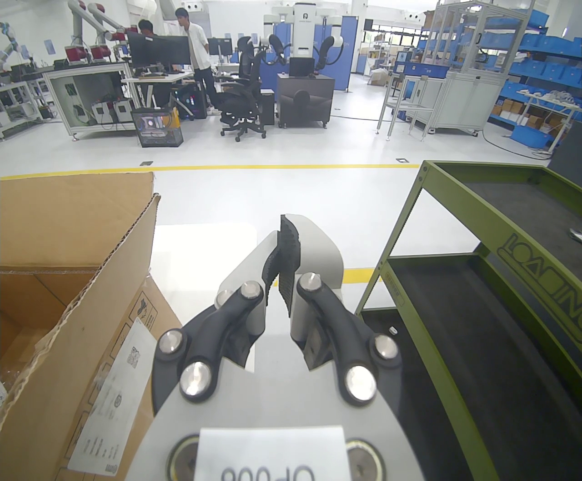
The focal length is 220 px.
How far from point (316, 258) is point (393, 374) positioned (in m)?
0.054

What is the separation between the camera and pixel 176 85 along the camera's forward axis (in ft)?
9.990

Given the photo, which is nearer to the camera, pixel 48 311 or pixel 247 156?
pixel 48 311

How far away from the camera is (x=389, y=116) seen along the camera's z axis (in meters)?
3.600

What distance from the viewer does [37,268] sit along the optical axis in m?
0.271

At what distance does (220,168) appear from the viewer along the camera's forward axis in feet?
7.359

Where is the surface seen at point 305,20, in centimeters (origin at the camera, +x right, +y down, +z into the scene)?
(30.3, -249.5, 238.4)

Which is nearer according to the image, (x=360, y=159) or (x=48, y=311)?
(x=48, y=311)

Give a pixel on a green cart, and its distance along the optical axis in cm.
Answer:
(477, 273), 69.2 cm

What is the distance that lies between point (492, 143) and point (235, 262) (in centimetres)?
468.8

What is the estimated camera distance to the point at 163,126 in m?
2.646

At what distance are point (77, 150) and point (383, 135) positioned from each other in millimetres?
4136

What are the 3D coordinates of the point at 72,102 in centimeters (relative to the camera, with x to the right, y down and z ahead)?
(-292.4, -186.3, 286.9)

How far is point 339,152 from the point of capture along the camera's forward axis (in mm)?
2567

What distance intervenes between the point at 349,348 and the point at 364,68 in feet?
24.785

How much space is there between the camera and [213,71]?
3353 millimetres

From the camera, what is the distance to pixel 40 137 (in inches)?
122.93

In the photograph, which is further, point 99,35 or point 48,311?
point 99,35
